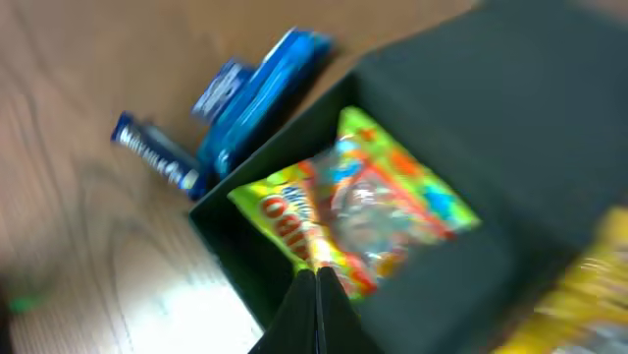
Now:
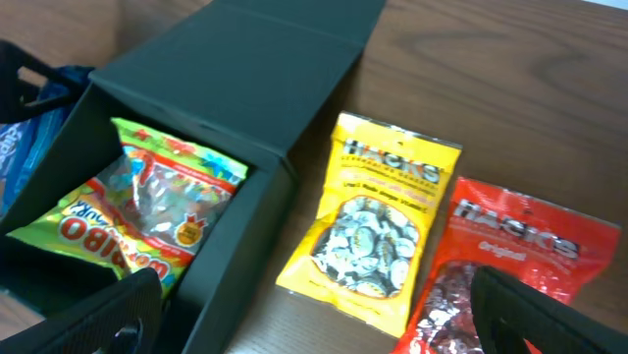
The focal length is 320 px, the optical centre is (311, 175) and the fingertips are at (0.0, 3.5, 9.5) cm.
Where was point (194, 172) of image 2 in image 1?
[409, 198]
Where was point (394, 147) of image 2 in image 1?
out of view
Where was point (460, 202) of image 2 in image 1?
out of view
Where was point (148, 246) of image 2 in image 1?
[344, 261]
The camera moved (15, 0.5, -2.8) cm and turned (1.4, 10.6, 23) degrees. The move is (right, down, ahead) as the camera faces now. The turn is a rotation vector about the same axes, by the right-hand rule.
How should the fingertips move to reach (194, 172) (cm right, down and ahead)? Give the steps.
Same point in image 1: (409, 198)
Lens distortion: small
With the camera's turn undone = (409, 198) rotated by (-1.4, -10.6, -23) degrees = (351, 177)
Parallax in x = 351 − 194 = 157 px
Pixels from centre = 351 − 311 = 40 px
Depth = (focal length × move right − pixels from centre × move ahead) / parallax = (320 × 15 − 40 × (-2.8)) / 157 = (4800 − (-112)) / 157 = 4912 / 157 = 31.3 cm
Right of the camera = (x − centre x) × depth / focal length = (194 − 311) × 31.3 / 320 = -11.4 cm
Down from the camera = (y − centre y) × depth / focal length = (172 − 175) × 31.3 / 320 = -0.3 cm
From the fingertips = (right, down, depth) − fingertips = (-11.4, -0.3, 31.3) − (0.0, 3.5, 9.5) = (-11.4, -3.8, 21.8) cm
Between the fingers? no
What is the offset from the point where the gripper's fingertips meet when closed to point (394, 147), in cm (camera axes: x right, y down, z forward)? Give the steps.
Same point in image 1: out of view, so can't triangulate
Depth ≈ 28.8 cm
Right of the camera = (x − centre x) × depth / focal length = (394 − 311) × 28.8 / 320 = 7.5 cm
Down from the camera = (y − centre y) × depth / focal length = (147 − 175) × 28.8 / 320 = -2.5 cm
From the fingertips = (right, down, depth) − fingertips = (7.5, -2.5, 28.8) − (0.0, 3.5, 9.5) = (7.5, -6.0, 19.3) cm
Between the fingers? no
